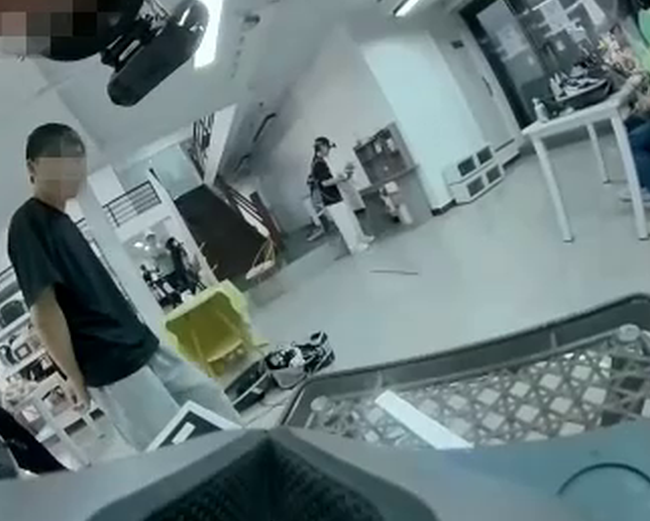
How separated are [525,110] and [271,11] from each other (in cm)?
424.0

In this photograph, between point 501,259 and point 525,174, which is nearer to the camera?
point 501,259

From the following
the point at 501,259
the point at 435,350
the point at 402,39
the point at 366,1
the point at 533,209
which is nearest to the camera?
the point at 435,350

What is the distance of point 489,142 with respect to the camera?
438.6 cm

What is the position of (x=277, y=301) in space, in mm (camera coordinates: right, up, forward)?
(-589, -523, 3783)

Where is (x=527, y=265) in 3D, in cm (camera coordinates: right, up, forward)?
(133.8, -2.1, 189.4)

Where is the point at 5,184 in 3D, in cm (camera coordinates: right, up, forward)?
(-346.2, 92.2, 221.2)

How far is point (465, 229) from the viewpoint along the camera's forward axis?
3.064 metres

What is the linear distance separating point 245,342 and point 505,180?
3.851 m

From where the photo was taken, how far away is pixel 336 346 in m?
2.079

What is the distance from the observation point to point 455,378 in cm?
44.5

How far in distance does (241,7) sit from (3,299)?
13.827 ft

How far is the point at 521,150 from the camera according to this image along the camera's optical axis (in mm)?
4679

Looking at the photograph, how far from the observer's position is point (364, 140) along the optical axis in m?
4.246

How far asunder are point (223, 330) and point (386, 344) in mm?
1260

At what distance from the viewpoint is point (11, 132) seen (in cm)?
172.8

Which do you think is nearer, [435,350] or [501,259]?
[435,350]

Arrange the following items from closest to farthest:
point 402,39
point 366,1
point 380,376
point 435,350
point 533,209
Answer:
point 380,376, point 435,350, point 533,209, point 366,1, point 402,39

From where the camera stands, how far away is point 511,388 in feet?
1.239

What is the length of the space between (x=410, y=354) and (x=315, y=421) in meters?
1.277

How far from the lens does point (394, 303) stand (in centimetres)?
229.7

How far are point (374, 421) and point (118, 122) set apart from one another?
391.9 cm
